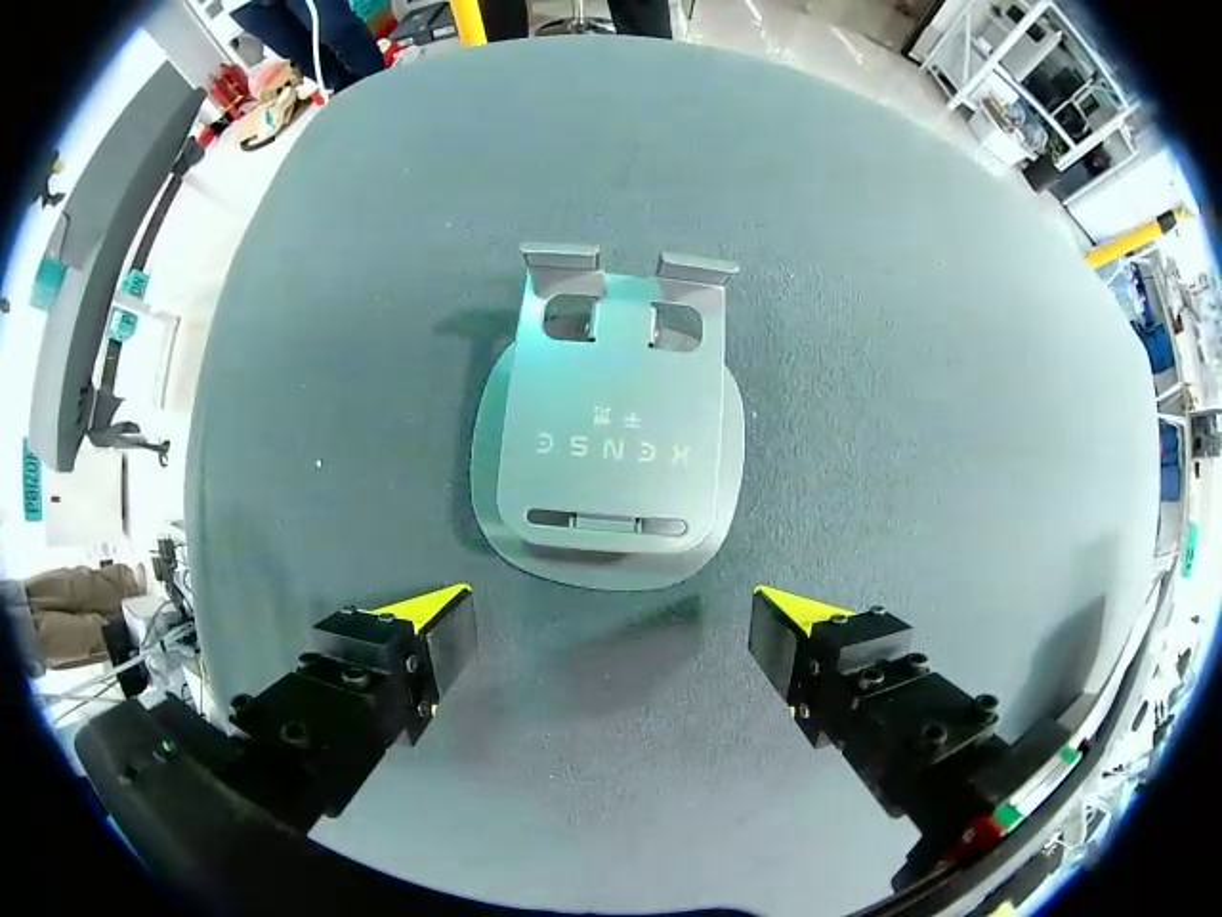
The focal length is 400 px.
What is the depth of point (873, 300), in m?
0.131
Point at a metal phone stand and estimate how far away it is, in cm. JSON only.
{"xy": [608, 451], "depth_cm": 10.4}
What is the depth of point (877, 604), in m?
0.122
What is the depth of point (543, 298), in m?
0.107
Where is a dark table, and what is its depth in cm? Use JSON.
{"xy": [917, 383], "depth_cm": 12.9}
